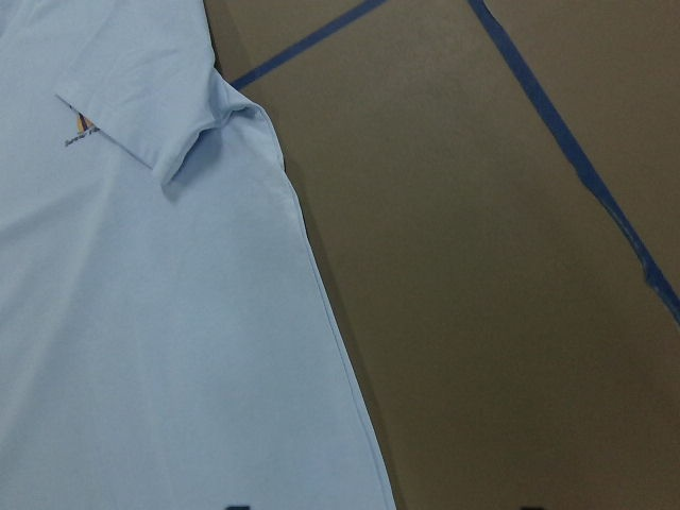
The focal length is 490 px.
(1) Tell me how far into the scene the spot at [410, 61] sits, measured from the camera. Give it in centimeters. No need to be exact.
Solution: around 34 cm
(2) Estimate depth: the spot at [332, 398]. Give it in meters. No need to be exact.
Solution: around 0.31 m
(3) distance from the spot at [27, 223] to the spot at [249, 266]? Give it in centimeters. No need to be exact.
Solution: around 22 cm
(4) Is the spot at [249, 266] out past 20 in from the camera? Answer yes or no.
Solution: no
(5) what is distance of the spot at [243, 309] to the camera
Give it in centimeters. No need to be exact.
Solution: around 34 cm
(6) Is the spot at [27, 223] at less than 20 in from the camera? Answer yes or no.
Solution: yes
